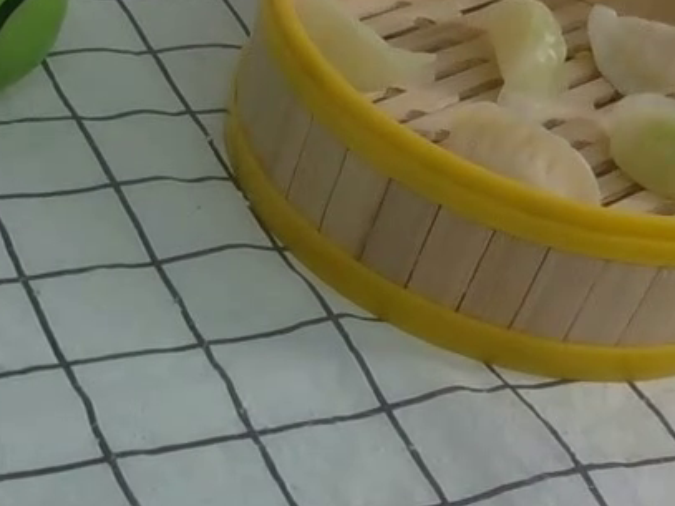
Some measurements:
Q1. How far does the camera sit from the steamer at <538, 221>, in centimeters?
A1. ~46.7cm

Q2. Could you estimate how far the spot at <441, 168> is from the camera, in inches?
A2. ~18.4in

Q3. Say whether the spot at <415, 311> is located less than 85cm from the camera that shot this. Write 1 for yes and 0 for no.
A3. 1

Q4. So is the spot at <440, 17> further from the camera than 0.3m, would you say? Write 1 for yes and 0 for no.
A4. 1

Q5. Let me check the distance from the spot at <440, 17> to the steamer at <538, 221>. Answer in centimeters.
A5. ~19.3cm

